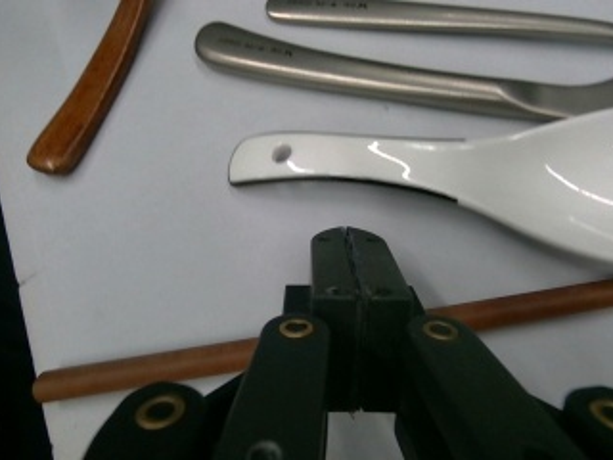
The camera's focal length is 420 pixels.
1. Which is nearer to us in this shot, the steel knife located at 393,73 or the brown chopstick located at 558,298?
The brown chopstick.
2. please estimate depth for the white ceramic spoon located at 566,181
Report lengths in centimetres.
10.2 cm.
3. So which is further, the spot at 90,45 or the spot at 230,115?
The spot at 90,45.
4. Is it the case that the spot at 278,160 is closer to the camera than the spot at 363,344? Write 1 for yes and 0 for no.
0
5. I'd like the distance from the camera to the spot at 234,175. Report lengths in centimetres.
12.6 cm.
6. Roughly how far is the steel knife located at 393,73 from the white ceramic spoon located at 566,181 in the actual scene in centimetres?
5.9 cm.
